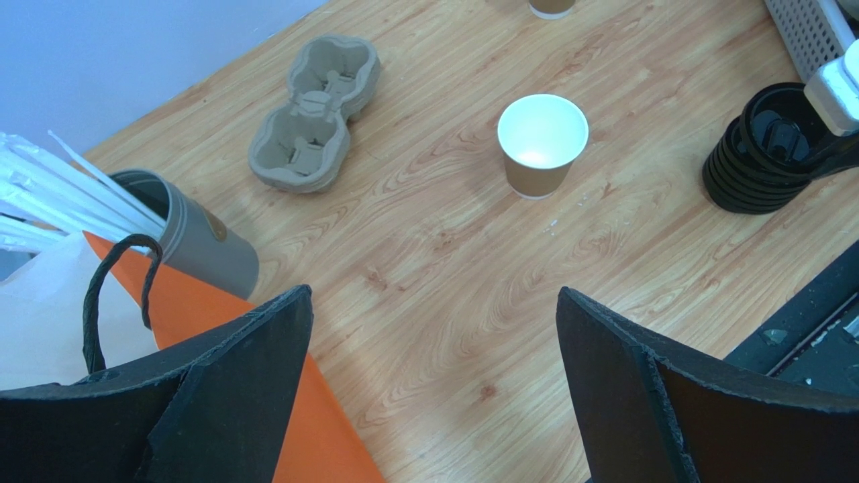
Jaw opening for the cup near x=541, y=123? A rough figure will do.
Approximately 9 cm
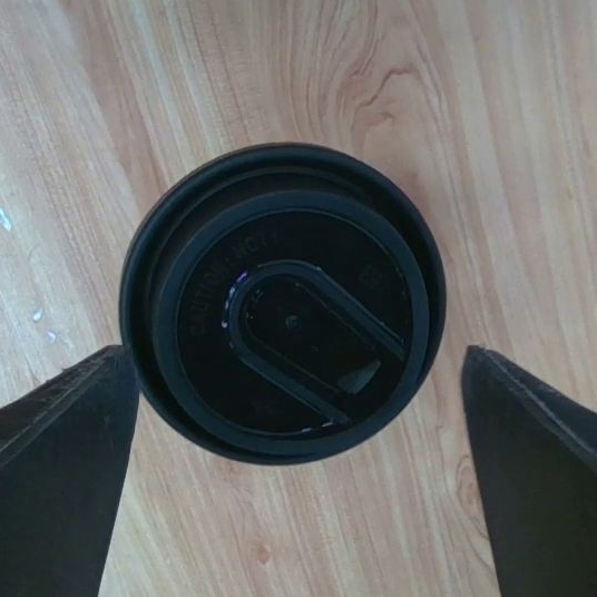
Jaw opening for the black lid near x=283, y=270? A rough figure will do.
Approximately 9 cm
